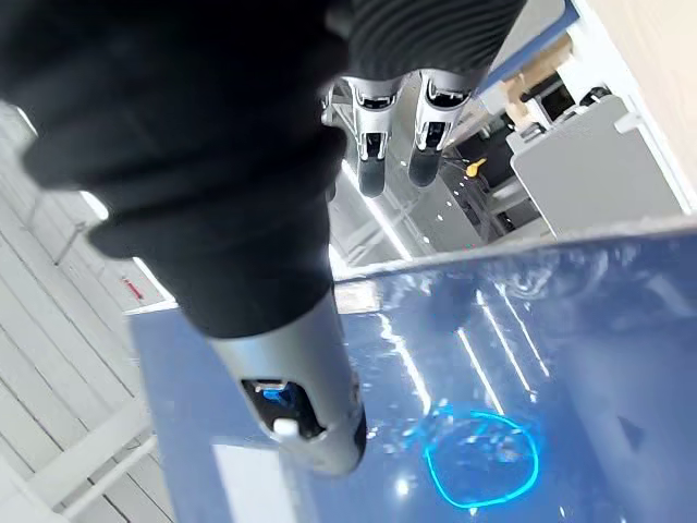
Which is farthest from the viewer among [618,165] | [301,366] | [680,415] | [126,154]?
[618,165]

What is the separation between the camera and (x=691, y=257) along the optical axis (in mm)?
121

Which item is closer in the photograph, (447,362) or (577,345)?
(577,345)

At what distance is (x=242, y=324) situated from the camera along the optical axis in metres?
0.064

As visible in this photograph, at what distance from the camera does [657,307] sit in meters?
0.123

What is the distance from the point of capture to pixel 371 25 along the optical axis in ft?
0.271

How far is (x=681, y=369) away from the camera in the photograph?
0.120 metres

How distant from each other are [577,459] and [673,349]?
0.057 meters

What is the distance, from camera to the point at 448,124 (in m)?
0.163

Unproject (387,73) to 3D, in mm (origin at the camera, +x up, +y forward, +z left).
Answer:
(62, 101, -15)

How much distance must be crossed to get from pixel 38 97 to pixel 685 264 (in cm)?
18.8

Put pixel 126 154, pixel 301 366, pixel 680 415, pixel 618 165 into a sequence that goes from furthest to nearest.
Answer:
1. pixel 618 165
2. pixel 680 415
3. pixel 301 366
4. pixel 126 154

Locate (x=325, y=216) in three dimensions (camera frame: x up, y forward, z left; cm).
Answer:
(1.1, 6.3, 0.3)

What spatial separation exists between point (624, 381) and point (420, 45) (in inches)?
5.69

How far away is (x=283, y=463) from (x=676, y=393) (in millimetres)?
191

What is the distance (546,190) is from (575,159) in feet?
0.322

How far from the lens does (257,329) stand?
6.4cm

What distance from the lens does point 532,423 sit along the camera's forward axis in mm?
144

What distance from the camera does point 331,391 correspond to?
0.075 meters

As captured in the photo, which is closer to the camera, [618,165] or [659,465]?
[659,465]

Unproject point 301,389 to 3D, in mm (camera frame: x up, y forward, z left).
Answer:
(-25, 72, 8)

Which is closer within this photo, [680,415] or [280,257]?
[280,257]

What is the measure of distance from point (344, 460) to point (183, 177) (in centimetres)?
7.6
